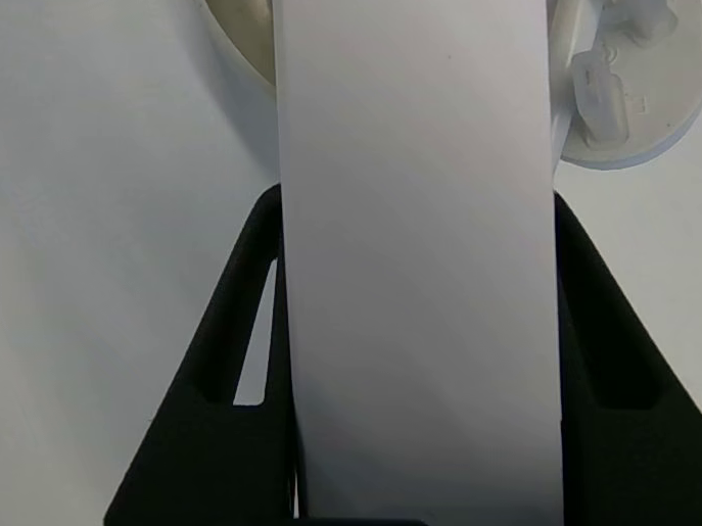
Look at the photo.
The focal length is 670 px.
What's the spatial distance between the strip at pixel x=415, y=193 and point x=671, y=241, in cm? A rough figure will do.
18 cm.
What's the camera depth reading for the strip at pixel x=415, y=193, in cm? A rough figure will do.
8 cm.
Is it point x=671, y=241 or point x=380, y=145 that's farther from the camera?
Point x=671, y=241.
